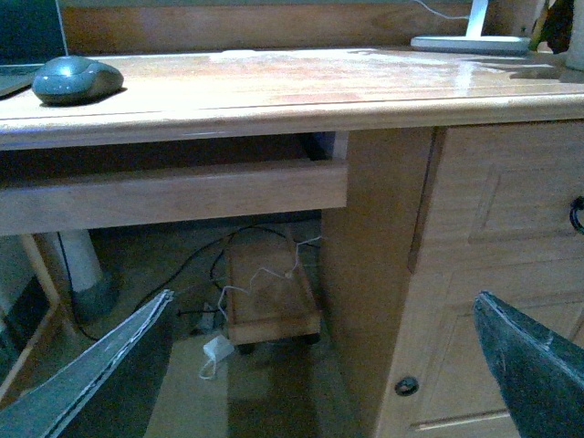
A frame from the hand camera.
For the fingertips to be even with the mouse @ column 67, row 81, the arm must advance 26.3 cm.
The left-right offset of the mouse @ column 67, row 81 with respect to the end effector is 20.8 cm to the left.
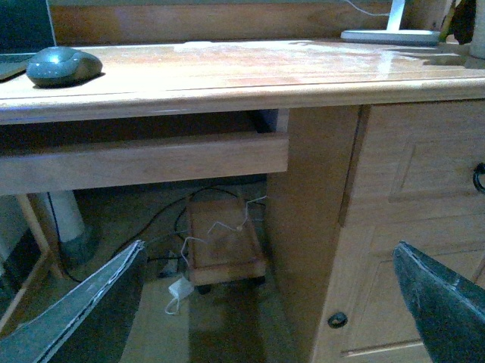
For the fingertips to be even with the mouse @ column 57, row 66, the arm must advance 26.4 cm.
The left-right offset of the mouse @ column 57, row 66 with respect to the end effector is 20.7 cm to the left.
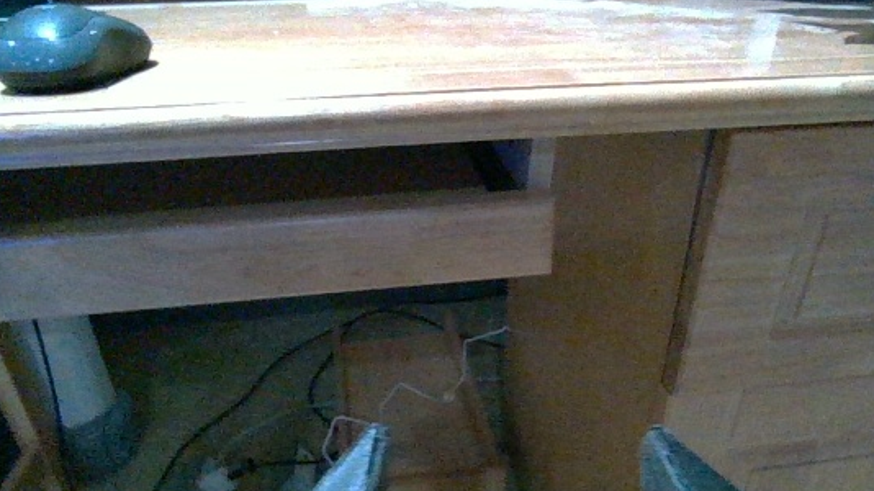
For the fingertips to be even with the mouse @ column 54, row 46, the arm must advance 26.4 cm.
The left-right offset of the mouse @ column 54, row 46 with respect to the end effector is 20.8 cm to the left.
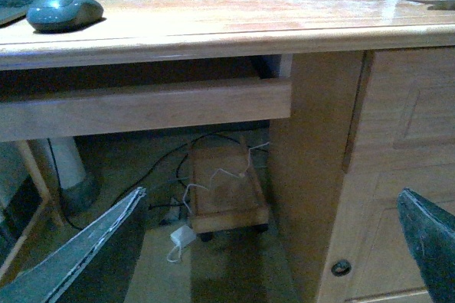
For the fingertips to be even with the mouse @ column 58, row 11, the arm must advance 26.5 cm.
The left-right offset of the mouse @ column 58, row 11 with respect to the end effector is 20.7 cm to the left.
